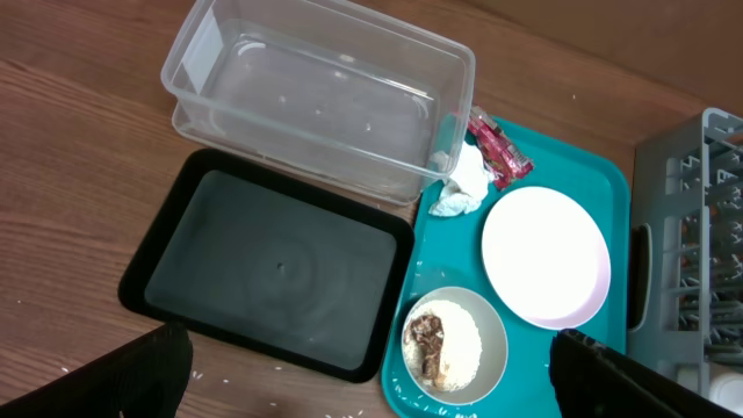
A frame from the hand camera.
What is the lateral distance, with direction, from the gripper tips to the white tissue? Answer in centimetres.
12.4 cm to the right.
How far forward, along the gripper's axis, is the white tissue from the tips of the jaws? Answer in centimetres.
37.7 cm.
